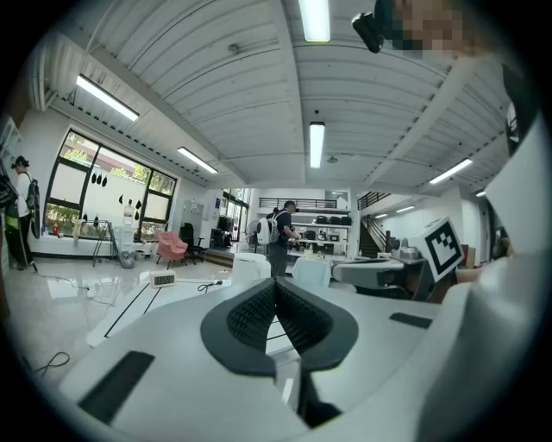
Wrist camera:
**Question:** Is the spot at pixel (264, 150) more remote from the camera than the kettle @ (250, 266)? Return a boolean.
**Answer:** True

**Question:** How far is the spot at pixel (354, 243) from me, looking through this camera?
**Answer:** 325.0 centimeters.

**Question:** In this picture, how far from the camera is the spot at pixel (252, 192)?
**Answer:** 550.7 centimeters.

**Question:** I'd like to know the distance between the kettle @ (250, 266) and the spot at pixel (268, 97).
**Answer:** 202.0 centimeters.

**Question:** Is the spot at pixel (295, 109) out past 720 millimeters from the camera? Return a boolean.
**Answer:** True

